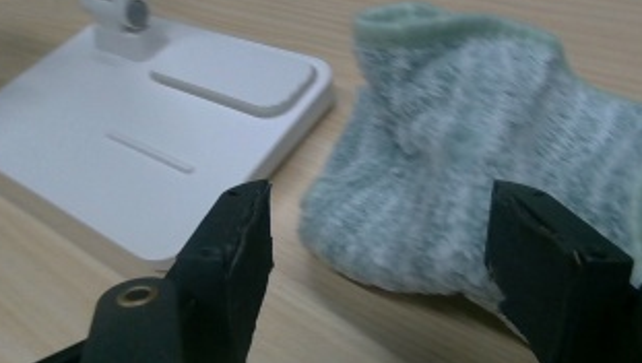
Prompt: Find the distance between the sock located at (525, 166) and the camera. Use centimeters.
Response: Its depth is about 13.3 centimeters.

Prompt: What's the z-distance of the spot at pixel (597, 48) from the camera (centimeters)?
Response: Depth: 22.4 centimeters.

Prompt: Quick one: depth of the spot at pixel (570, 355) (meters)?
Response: It's about 0.069 meters away.

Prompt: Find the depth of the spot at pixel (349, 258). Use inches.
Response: I'd estimate 5.6 inches.

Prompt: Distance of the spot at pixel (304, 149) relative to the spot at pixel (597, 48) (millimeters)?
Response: The distance is about 160 millimeters.

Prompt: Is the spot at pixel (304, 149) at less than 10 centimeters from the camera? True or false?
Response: False

